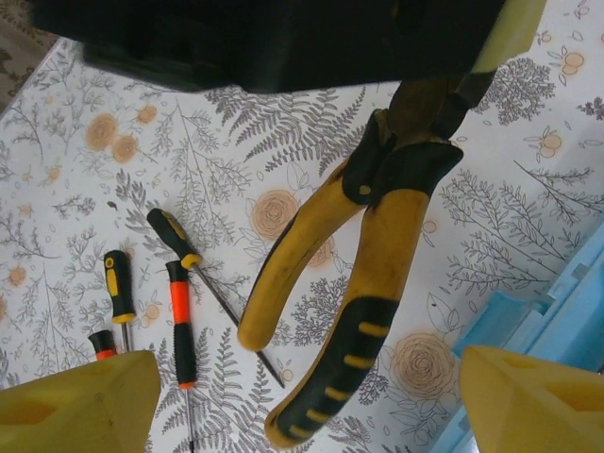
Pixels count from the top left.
With col = int(2 * x / width), which index would the long thin screwdriver located at (162,221) get, column 0 or column 1?
[A] column 1
[B] column 0
B
Does the long thin screwdriver located at (162,221) fail to be farther from the lens than the pliers located at (403,155)?
[A] yes
[B] no
B
Suppose a radar at the camera lens pinged once. Would the echo off the pliers located at (403,155) arrive before the echo off the long thin screwdriver located at (162,221)?
[A] no
[B] yes
B
Making a two-panel strip of the pliers located at (403,155) and the long thin screwdriver located at (162,221) arranged as they are in the photo, which panel goes on the right, the pliers located at (403,155) or the long thin screwdriver located at (162,221)?
[A] the pliers
[B] the long thin screwdriver
A
